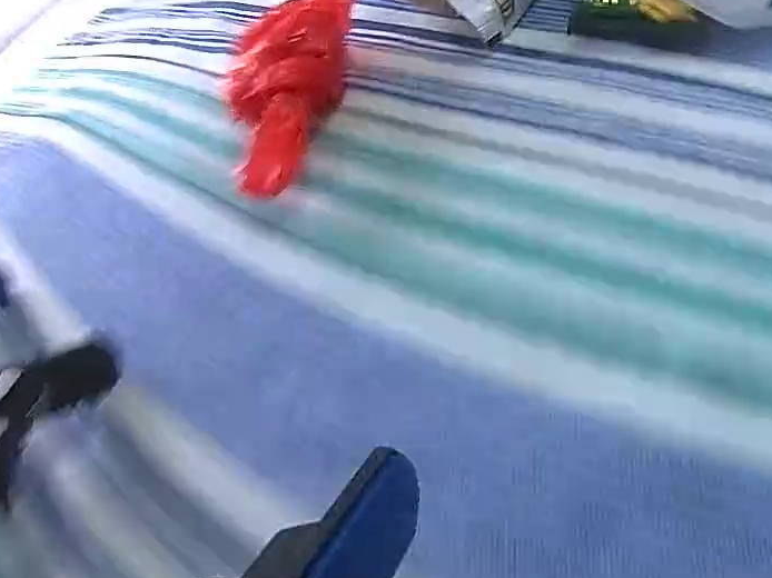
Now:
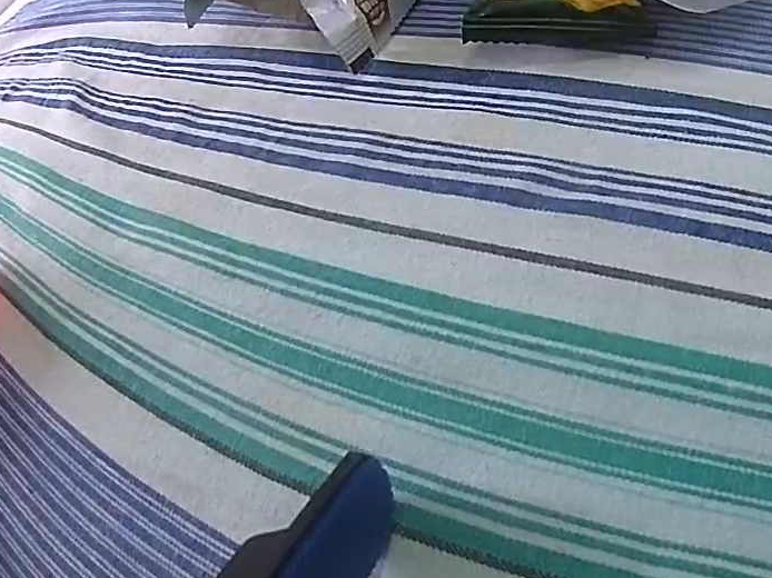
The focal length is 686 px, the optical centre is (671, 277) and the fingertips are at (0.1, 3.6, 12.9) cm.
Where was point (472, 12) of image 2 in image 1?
[575, 15]
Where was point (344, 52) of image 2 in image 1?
[482, 32]
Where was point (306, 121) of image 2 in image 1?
[444, 80]
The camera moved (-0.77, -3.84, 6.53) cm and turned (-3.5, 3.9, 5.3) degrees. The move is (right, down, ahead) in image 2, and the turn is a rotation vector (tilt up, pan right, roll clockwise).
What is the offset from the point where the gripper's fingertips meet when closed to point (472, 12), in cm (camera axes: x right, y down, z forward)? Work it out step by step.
Match in image 1: (575, 15)
Lens distortion: large, but it has little effect on this depth
With the camera's turn undone = (575, 15) rotated by (3.5, -3.9, -5.3) degrees = (497, -25)
Shift in y = -25 - 12 = -37 px
Pixels from centre = -25 - 277 = -302 px
Depth = (focal length * move down - pixels from centre * move ahead) / shift = (686 * (-3.84) - (-302) * 6.53) / (-37) = (-2634.24 - (-1972.06)) / (-37) = -662.18 / (-37) = 17.9 cm
Right of the camera ≈ -5.6 cm
Down from the camera ≈ -7.5 cm
Offset = (right, down, depth) - fingertips = (-5.6, -7.5, 17.9) - (0.1, 3.6, 12.9) = (-5.7, -11.1, 5.0) cm
Between the fingers? no
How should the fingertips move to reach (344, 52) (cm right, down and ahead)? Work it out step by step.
Match in image 1: (482, 32)
Lens distortion: too large to triangulate
Depth by eye ≈ 17.8 cm
Right of the camera ≈ -9.7 cm
Down from the camera ≈ -6.7 cm
Offset = (right, down, depth) - fingertips = (-9.7, -6.7, 17.8) - (0.1, 3.6, 12.9) = (-9.8, -10.3, 4.9) cm
Between the fingers? no
